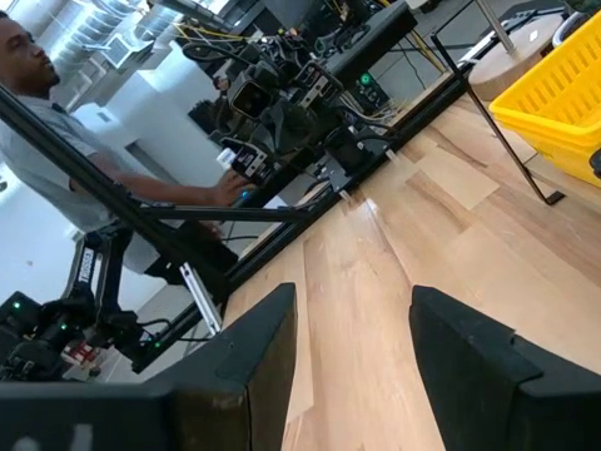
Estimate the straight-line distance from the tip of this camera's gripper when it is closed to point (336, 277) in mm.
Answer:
437

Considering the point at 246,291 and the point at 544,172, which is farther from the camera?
the point at 246,291

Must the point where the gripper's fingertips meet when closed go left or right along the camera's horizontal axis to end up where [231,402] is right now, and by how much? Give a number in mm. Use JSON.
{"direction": "left", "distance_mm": 25}

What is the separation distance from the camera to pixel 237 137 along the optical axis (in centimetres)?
55.7

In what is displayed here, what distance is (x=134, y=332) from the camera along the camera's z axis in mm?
838

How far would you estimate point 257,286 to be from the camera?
74.1cm

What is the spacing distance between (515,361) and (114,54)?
419.6 cm

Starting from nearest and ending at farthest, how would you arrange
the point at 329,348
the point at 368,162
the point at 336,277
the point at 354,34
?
1. the point at 329,348
2. the point at 336,277
3. the point at 368,162
4. the point at 354,34

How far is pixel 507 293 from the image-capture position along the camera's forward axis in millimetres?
305

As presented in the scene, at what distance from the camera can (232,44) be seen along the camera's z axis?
25.22 inches

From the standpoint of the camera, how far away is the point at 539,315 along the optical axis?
0.888 ft

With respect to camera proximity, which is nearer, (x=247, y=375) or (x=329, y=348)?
(x=247, y=375)

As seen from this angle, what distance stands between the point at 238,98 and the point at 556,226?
39.5 cm

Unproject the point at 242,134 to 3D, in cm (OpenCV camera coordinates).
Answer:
(-7.7, -12.2, 55.2)

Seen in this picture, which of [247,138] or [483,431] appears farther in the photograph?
[247,138]

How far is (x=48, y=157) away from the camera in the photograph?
644mm

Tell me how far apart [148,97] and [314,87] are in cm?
361.7

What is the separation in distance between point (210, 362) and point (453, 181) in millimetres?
481

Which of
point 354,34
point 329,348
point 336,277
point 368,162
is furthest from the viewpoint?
point 354,34

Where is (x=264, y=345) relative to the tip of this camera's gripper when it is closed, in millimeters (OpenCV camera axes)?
(-22, 1, -38)

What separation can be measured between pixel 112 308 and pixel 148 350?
113 mm

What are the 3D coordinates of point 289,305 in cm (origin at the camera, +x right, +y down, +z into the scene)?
(-0.2, 1.8, 9.0)

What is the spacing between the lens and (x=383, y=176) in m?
0.680

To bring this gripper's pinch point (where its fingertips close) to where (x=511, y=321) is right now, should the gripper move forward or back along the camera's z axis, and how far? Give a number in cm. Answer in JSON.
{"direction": "forward", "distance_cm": 17.8}

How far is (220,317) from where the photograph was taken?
2.512ft

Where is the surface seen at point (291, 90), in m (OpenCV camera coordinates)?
(-0.012, -0.178, 0.540)

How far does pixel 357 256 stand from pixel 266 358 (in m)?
0.479
